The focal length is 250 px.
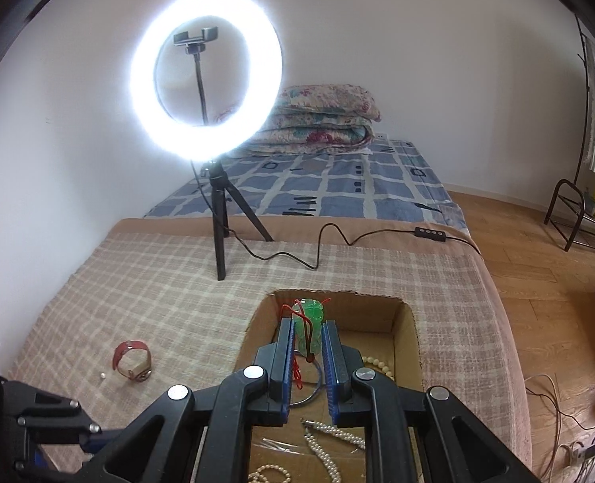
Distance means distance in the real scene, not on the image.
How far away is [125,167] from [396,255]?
0.83 metres

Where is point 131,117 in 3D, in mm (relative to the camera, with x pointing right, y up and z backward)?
(-565, 435, -615)

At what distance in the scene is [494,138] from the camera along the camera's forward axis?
3.604 ft

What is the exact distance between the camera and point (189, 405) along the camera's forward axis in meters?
0.06

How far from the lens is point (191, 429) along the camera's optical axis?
57 mm

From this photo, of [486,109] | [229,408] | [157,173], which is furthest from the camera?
[486,109]

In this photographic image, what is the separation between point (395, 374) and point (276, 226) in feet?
1.27

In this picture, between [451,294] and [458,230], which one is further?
[458,230]

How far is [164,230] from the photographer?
57.9cm

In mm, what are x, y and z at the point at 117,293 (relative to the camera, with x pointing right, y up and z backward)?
(-372, -98, -398)

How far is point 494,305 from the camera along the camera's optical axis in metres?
0.29

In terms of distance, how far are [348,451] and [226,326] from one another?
0.769 feet

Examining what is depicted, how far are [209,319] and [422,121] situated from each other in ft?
4.98

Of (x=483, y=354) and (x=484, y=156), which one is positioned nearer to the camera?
(x=483, y=354)

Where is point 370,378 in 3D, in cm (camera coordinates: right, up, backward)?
(2.6, -4.8, -7.4)

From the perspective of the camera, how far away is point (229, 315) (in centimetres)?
34.5

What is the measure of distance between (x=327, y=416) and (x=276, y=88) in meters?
0.38

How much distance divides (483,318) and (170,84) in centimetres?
119.0

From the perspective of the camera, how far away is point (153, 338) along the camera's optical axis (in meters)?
0.31

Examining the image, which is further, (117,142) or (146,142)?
(146,142)

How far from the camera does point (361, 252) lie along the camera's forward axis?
0.44 meters

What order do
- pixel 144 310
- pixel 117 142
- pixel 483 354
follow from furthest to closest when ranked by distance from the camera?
pixel 117 142
pixel 144 310
pixel 483 354

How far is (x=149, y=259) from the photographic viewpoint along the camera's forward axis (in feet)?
1.59
